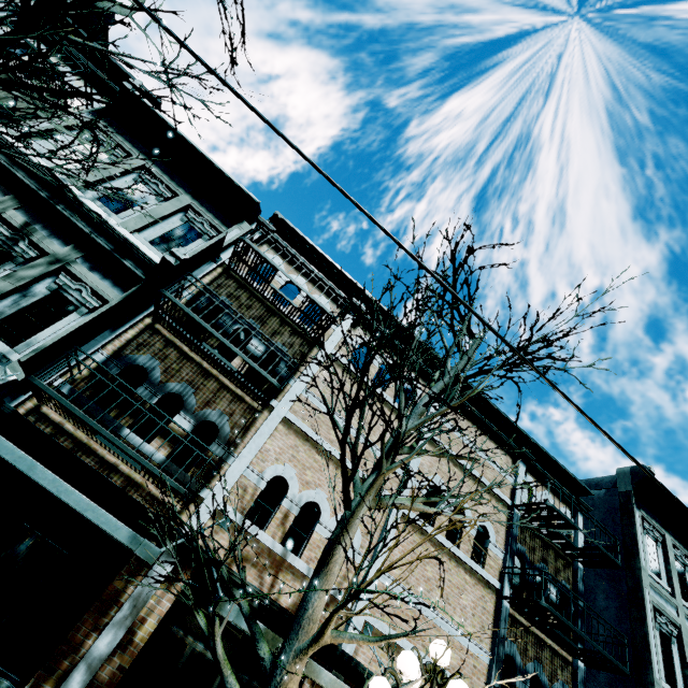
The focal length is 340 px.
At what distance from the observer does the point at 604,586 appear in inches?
466

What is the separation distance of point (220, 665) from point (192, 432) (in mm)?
5117

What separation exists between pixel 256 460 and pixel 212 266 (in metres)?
5.33

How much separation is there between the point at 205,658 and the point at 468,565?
22.1 ft

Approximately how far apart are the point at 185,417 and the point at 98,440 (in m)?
1.57

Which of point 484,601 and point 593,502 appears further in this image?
point 593,502

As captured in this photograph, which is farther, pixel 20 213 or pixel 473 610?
pixel 473 610

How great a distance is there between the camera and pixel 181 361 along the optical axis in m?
8.05

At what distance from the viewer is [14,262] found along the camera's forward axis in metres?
7.14

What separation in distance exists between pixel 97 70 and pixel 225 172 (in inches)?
206

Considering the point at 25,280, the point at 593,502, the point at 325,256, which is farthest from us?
the point at 593,502

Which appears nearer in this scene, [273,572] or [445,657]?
[445,657]

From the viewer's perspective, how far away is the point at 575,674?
9.43m

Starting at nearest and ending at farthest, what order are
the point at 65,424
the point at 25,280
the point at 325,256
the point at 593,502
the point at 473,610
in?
the point at 65,424
the point at 25,280
the point at 473,610
the point at 325,256
the point at 593,502

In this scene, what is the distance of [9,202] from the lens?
24.5 ft

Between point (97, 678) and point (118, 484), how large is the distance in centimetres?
281

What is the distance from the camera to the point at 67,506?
6078 millimetres

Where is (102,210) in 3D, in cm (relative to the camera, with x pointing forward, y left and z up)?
(860, 603, 335)

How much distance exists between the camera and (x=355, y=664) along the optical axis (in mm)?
6754

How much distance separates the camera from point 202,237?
9.77 metres

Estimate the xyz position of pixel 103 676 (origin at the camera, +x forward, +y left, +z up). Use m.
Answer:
(5.32, 3.72, -5.15)

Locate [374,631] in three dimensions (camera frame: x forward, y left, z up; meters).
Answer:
(7.51, -0.67, -6.28)

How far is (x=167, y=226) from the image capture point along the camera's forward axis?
9375 millimetres
